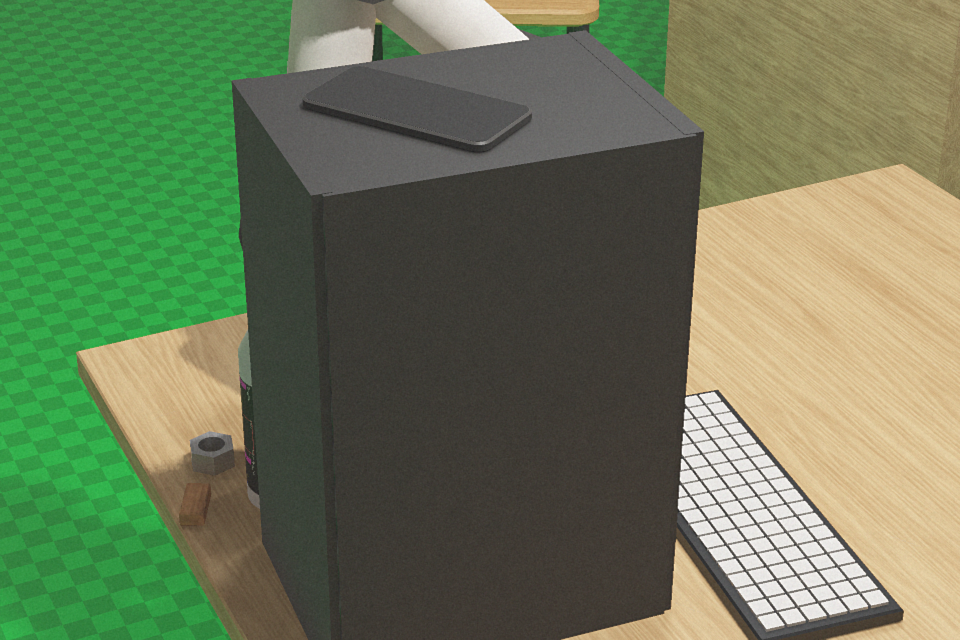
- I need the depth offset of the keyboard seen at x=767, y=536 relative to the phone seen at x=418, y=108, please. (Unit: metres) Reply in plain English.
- Roughly 0.27 metres farther from the camera.
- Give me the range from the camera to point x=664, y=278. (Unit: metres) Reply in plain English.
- Maybe 1.40 metres.
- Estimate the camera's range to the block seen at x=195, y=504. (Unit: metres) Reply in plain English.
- 1.67 metres or so.
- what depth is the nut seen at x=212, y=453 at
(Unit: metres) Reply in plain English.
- It's roughly 1.73 metres from the lens.
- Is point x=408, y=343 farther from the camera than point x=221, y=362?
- No
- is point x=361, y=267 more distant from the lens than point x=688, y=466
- No
